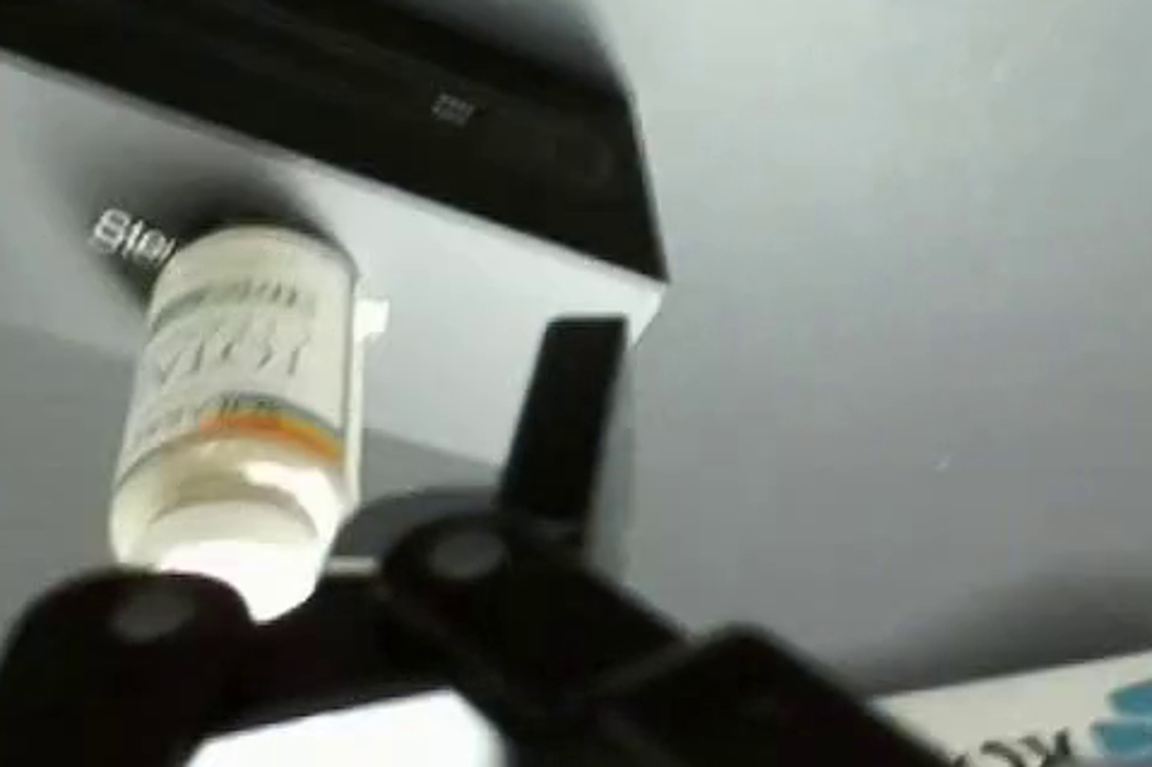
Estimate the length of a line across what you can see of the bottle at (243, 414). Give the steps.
Physical size ≈ 5.2 cm
Opposite edges: (131, 392), (362, 438)
Size in the image = √((362 − 131)² + (438 − 392)²) = 236 px
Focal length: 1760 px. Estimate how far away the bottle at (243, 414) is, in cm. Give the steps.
Distance from the camera = focal length × physical size ÷ size in the image = 1760 × 5.2 ÷ 236 = 38.8 cm
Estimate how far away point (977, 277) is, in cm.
60.7
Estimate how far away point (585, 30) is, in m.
0.526
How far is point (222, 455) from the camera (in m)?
0.360
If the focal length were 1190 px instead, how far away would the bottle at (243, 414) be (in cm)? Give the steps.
Distance from the camera = focal length × physical size ÷ size in the image = 1190 × 5.2 ÷ 236 = 26.2 cm
